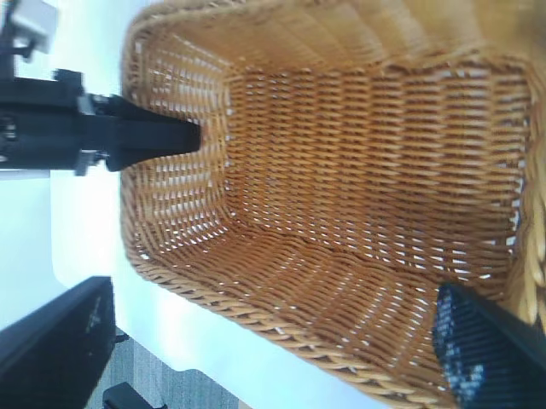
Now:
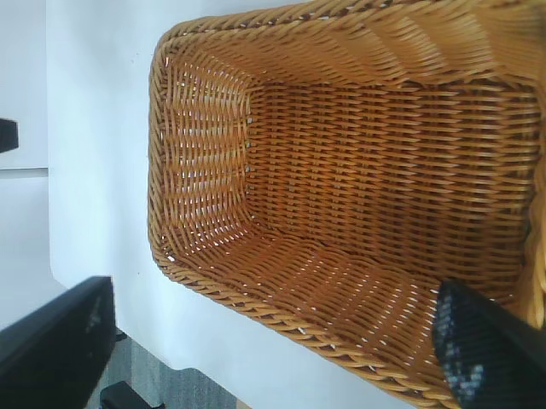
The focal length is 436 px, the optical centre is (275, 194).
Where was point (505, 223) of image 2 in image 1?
[494, 216]
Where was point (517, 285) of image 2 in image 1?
[507, 282]
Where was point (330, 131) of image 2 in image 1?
[312, 122]
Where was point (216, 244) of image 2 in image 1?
[193, 242]
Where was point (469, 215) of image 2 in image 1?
[456, 207]
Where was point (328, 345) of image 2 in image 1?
[307, 346]
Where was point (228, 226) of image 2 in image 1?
[206, 223]
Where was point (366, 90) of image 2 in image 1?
[348, 77]
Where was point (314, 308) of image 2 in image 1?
[293, 307]
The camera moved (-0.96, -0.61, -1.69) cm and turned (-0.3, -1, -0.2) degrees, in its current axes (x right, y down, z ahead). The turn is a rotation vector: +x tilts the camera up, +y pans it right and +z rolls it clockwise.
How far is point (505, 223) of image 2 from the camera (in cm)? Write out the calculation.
Same point in image 1: (494, 216)
Lens distortion: small
With the camera's turn undone = (494, 216) rotated by (0.3, 1, 0.2) degrees = (503, 215)
Disparity in y = 215 - 223 = -8 px, too small to triangulate
Estimated depth ≈ 24.6 cm
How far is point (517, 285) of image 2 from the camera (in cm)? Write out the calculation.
Same point in image 1: (507, 282)
Lens distortion: small
With the camera's turn undone = (507, 282) rotated by (0.3, 1, 0.2) degrees = (516, 281)
Disparity in y = 281 - 285 = -4 px, too small to triangulate
Estimated depth ≈ 24.3 cm
